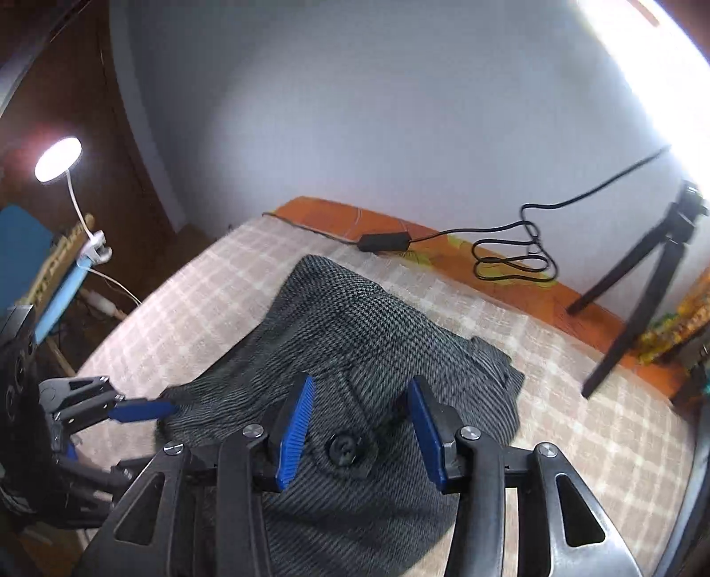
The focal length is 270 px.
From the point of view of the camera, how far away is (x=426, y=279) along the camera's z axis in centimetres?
27.1

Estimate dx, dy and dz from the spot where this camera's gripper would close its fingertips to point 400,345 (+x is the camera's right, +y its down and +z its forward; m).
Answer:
(0.024, -0.017, 0.009)

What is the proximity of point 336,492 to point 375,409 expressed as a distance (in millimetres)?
48

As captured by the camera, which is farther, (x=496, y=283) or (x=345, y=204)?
(x=345, y=204)

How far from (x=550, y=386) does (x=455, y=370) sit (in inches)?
4.95

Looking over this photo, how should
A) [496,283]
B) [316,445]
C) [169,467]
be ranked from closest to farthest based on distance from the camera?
[169,467], [316,445], [496,283]

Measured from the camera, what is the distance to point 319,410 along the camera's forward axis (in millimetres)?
131

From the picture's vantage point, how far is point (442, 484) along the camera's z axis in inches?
2.41

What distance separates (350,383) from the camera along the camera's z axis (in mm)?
133

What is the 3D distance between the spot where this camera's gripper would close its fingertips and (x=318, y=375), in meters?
0.023

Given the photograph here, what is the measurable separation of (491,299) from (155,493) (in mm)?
283

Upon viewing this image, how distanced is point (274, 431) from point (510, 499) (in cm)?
17.8

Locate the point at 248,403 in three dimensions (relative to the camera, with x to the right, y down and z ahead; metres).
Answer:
(-0.065, 0.060, 0.154)

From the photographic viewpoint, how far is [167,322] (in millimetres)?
280

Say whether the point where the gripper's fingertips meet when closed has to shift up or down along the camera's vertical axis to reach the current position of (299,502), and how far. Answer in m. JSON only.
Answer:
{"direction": "down", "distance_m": 0.060}

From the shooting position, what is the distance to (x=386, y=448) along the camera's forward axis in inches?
4.64

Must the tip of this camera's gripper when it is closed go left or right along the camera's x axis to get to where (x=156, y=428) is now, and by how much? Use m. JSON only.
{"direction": "left", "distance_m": 0.188}

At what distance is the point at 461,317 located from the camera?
0.769ft

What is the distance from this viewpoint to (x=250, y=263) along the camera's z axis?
32.3cm

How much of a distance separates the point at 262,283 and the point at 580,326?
354 mm

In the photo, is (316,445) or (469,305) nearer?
(316,445)

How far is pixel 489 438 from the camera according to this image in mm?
69

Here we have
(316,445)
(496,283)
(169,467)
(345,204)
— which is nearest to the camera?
(169,467)

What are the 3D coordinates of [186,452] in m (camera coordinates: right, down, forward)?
(-0.051, 0.044, 0.062)

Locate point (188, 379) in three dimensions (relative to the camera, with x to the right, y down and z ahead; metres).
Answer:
(-0.162, 0.070, 0.226)

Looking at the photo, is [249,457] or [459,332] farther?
[459,332]

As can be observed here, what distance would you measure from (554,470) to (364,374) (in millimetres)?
99
